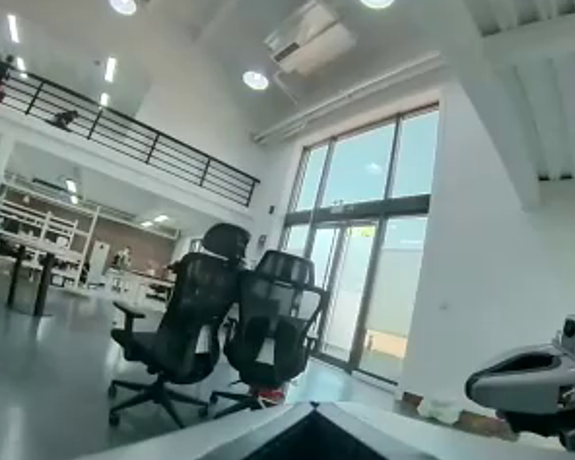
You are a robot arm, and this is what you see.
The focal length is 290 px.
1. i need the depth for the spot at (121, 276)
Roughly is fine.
572 cm.
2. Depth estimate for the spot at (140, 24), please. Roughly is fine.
511 cm.
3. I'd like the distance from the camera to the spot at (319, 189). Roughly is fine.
594 cm.
